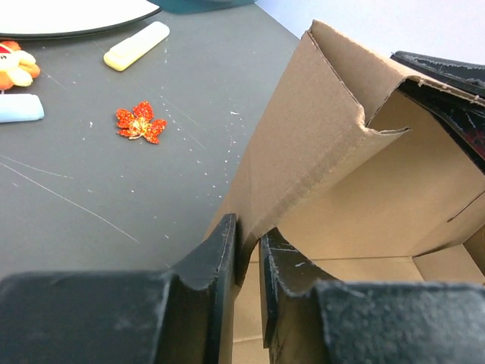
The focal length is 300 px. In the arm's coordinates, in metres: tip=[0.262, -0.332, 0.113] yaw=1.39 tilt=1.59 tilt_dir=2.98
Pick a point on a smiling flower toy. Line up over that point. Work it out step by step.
Smiling flower toy: pixel (19, 70)
Going straight down, the gripper lands at: (248, 220)
Error right in the image ~ -0.177 m
Error up in the image ~ 0.142 m
Image right, in the arm's axes = (cos(yaw), sin(yaw)) = (cos(1.39), sin(1.39)) = (0.180, 0.984)
Image up, in the arm's axes = (-sin(yaw), cos(yaw)) = (-0.984, 0.180)
Move = error right * image right + error up * image up = -0.177 * (0.180, 0.984) + 0.142 * (-0.984, 0.180) = (-0.172, -0.149) m
Goal = tip + move = (0.262, -0.332) + (-0.172, -0.149) = (0.090, -0.481) m
Length of the move = sqrt((-0.172)**2 + (-0.149)**2) = 0.228 m
Already lined up (within 0.02 m)? 0.228 >= 0.02, so no
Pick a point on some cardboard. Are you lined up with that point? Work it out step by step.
Cardboard: pixel (366, 196)
Going straight down, the gripper lands at: (248, 220)
Error right in the image ~ 0.088 m
Error up in the image ~ 0.043 m
Image right, in the arm's axes = (cos(yaw), sin(yaw)) = (cos(1.39), sin(1.39)) = (0.180, 0.984)
Image up, in the arm's axes = (-sin(yaw), cos(yaw)) = (-0.984, 0.180)
Move = error right * image right + error up * image up = 0.088 * (0.180, 0.984) + 0.043 * (-0.984, 0.180) = (-0.026, 0.094) m
Goal = tip + move = (0.262, -0.332) + (-0.026, 0.094) = (0.236, -0.238) m
Length of the move = sqrt((-0.026)**2 + 0.094**2) = 0.098 m
Lined up (within 0.02 m)? 0.098 >= 0.02, so no
